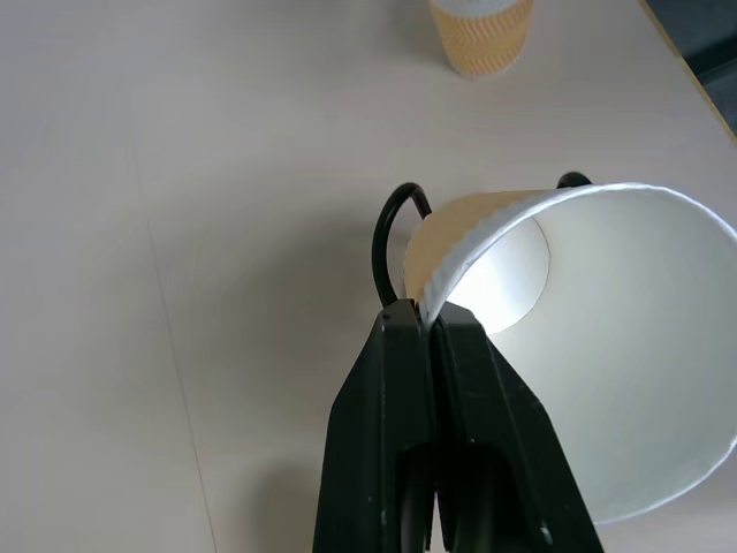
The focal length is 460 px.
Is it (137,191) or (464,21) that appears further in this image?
(137,191)

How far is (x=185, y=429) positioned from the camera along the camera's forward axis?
32.7cm

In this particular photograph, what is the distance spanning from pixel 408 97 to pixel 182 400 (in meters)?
0.27

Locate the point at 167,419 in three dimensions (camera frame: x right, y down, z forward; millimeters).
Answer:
(-147, 104, 331)

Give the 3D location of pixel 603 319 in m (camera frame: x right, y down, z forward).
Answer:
(0.074, 0.013, 0.141)

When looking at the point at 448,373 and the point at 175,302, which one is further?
the point at 175,302

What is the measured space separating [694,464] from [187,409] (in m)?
0.31

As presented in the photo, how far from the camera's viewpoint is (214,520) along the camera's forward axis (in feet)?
1.02

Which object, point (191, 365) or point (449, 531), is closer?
point (449, 531)

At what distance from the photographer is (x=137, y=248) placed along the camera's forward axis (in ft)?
1.19

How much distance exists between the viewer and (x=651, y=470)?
0.317ft

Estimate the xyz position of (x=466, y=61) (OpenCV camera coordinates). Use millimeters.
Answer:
(64, -141, 293)

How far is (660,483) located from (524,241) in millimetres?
98

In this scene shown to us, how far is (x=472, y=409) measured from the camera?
0.06m

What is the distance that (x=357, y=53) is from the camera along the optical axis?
13.22 inches

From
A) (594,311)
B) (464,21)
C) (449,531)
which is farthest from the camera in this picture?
(464,21)

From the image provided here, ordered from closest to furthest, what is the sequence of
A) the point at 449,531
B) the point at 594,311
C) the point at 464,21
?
the point at 449,531 < the point at 594,311 < the point at 464,21

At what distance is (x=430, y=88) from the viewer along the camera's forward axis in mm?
318

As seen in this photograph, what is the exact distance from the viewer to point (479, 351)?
0.231ft

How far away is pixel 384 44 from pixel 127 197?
0.24 metres

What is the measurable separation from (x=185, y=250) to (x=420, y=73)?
21.9cm

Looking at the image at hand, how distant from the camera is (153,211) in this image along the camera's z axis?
0.36m
